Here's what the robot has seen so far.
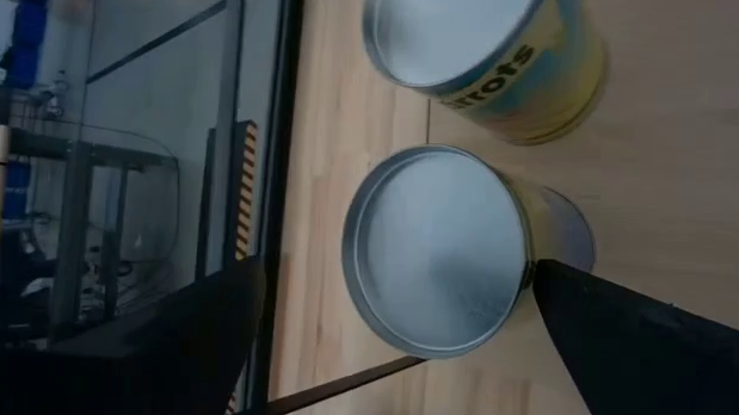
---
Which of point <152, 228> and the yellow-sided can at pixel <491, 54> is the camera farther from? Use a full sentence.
Checking point <152, 228> against the yellow-sided can at pixel <491, 54>, the farther from the camera turns out to be point <152, 228>.
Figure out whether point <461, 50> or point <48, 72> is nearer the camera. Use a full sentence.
Of point <461, 50> and point <48, 72>, the one nearer the lens is point <461, 50>.
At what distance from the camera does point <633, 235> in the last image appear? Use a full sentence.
The depth of point <633, 235> in the last image is 17.6 cm.
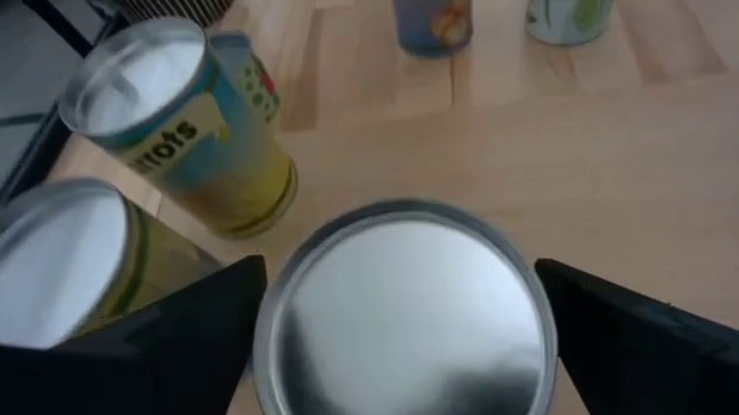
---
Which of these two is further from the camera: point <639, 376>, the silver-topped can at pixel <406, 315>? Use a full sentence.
Of point <639, 376> and the silver-topped can at pixel <406, 315>, the more remote from the camera is the silver-topped can at pixel <406, 315>.
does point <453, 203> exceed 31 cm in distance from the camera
No
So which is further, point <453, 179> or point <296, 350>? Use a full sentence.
Ranking point <453, 179> and point <296, 350> by depth, the farther comes out as point <453, 179>.
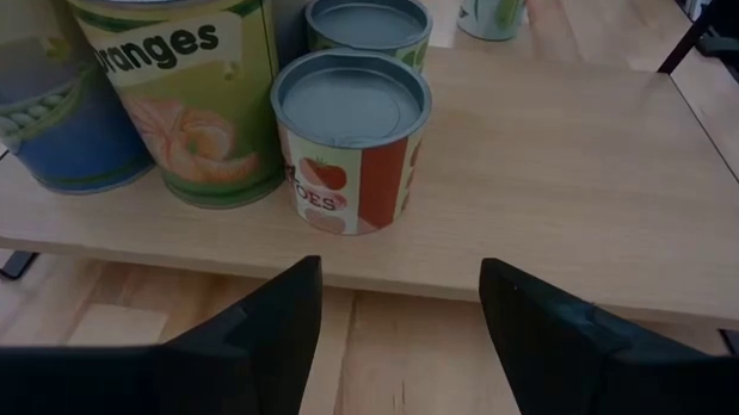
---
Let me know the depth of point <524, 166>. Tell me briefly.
The depth of point <524, 166> is 23.4 cm.
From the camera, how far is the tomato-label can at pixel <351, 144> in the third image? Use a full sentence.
The distance from the camera to the tomato-label can at pixel <351, 144> in the third image is 14.6 cm.
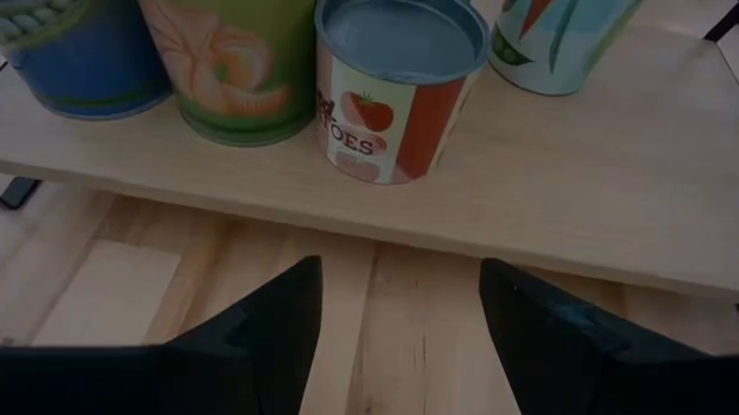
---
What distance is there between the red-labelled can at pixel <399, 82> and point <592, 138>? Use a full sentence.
From the red-labelled can at pixel <399, 82> to point <592, 138> it is 14.8 cm.
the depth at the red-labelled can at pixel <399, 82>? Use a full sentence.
The red-labelled can at pixel <399, 82> sits 13.1 cm from the camera.
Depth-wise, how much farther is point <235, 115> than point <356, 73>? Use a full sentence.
The additional distance from the camera to point <235, 115>, beyond point <356, 73>, is 2.8 cm.
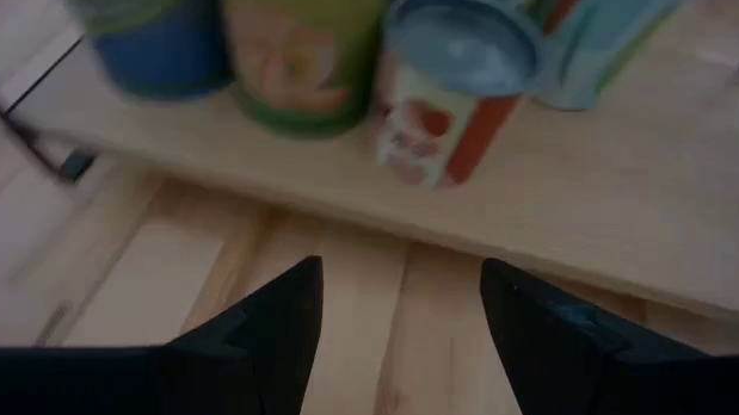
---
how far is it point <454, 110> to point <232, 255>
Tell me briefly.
Point <454, 110> and point <232, 255> are 12.9 cm apart.
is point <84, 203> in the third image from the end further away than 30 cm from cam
No
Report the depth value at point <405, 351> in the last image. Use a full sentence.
Point <405, 351> in the last image appears at a camera distance of 18.6 cm.
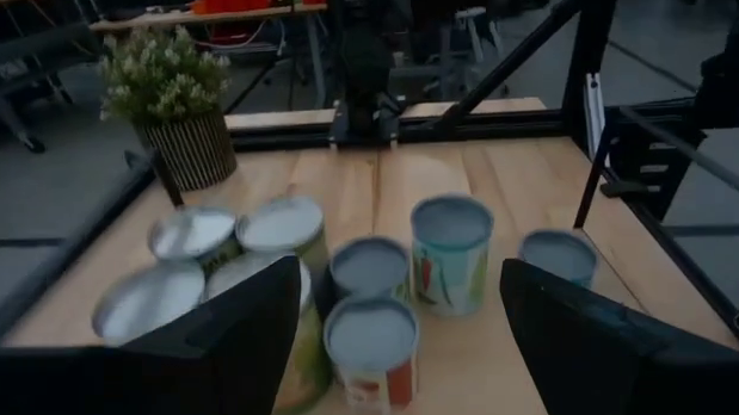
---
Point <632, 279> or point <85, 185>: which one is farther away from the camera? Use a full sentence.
Depth comparison of point <632, 279> and point <85, 185>: the farther is point <85, 185>.
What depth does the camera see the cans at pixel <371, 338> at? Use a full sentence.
The distance from the camera to the cans at pixel <371, 338> is 26.8 cm.
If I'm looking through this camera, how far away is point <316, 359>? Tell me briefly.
The camera sees point <316, 359> at a depth of 27.6 cm.
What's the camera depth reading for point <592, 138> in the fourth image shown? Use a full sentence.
Point <592, 138> in the fourth image shown is at a depth of 22.0 cm.
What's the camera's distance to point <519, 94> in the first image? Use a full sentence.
From where the picture was taken, point <519, 94> in the first image is about 14.4 cm away.
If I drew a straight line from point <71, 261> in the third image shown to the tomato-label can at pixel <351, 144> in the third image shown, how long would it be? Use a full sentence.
Point <71, 261> in the third image shown and the tomato-label can at pixel <351, 144> in the third image shown sit about 18.3 cm from each other.
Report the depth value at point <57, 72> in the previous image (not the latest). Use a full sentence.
The distance between the camera and point <57, 72> in the previous image (not the latest) comes out to 18.3 cm.
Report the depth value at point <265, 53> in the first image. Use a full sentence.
Looking through the camera, point <265, 53> in the first image is about 43.3 cm away.
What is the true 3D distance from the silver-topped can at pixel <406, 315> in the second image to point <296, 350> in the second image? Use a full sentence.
From the silver-topped can at pixel <406, 315> in the second image to point <296, 350> in the second image it is 2.9 cm.
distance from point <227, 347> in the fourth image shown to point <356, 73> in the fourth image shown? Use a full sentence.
A straight line from point <227, 347> in the fourth image shown to point <356, 73> in the fourth image shown would be 10.2 cm long.
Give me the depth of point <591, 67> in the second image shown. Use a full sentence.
The estimated depth of point <591, 67> in the second image shown from the camera is 29.7 cm.
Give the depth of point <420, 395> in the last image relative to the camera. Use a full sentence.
From where the picture was taken, point <420, 395> in the last image is about 28.9 cm away.
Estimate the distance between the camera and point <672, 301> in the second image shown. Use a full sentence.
The z-distance from the camera to point <672, 301> in the second image shown is 17.1 cm.
